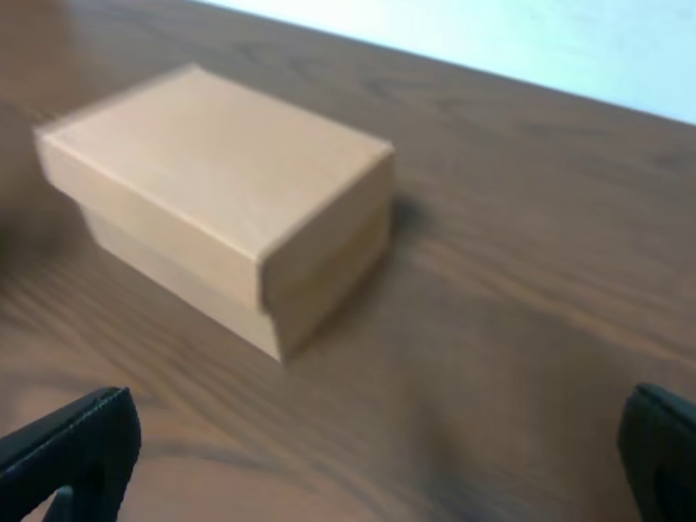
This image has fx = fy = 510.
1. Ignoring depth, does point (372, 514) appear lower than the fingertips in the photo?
yes
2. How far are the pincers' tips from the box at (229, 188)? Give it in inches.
9.0
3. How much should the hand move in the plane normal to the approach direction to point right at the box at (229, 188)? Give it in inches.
left by 3.4, down by 1.0
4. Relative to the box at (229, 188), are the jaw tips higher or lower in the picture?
lower
